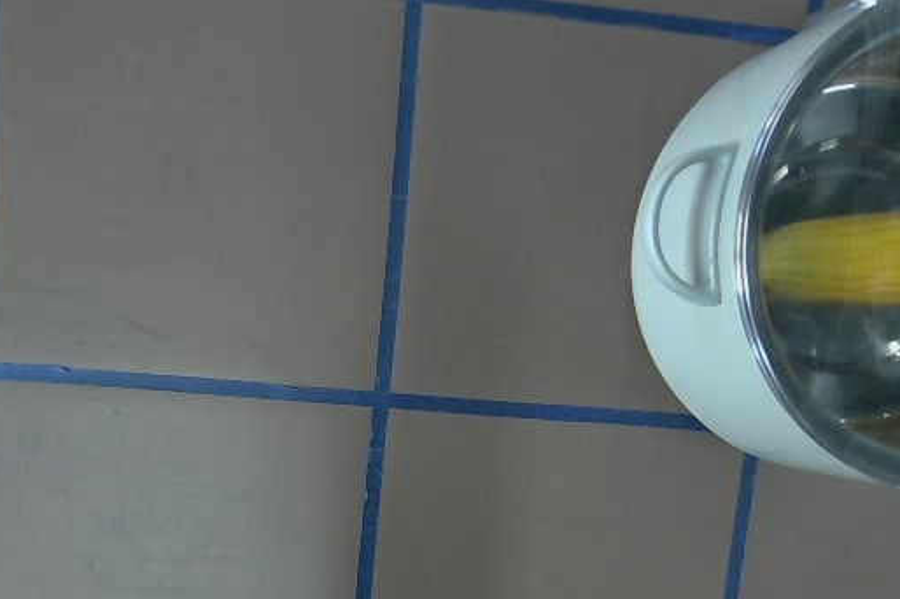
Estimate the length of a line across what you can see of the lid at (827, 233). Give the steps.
Actual size ≈ 18.4 cm
Endpoints: (827, 42), (827, 449)
Apparent size = 449 − 42 = 407 px
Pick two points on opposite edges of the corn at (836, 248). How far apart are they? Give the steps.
Actual size ≈ 4.4 cm
Endpoints: (836, 218), (836, 302)
Apparent size = 302 − 218 = 84 px
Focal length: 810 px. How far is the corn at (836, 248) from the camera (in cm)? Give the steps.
Depth = focal length × actual size ÷ apparent size = 810 × 4.4 ÷ 84 = 42.4 cm
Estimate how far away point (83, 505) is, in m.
0.491
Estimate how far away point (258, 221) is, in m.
0.478
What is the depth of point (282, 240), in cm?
48.0
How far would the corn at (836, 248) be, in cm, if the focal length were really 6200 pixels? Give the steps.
Depth = focal length × actual size ÷ apparent size = 6200 × 4.4 ÷ 84 = 324.8 cm
